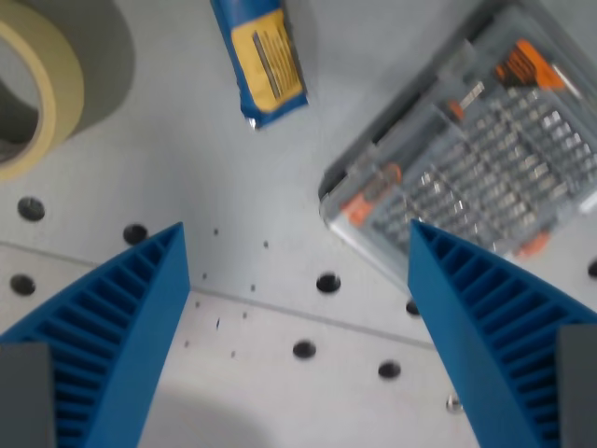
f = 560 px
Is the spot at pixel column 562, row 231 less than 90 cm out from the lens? Yes
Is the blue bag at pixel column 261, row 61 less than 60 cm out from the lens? Yes
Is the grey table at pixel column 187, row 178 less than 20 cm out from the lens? No
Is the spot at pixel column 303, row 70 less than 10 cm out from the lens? No
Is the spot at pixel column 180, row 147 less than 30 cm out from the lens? No
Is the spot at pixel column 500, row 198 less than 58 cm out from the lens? Yes
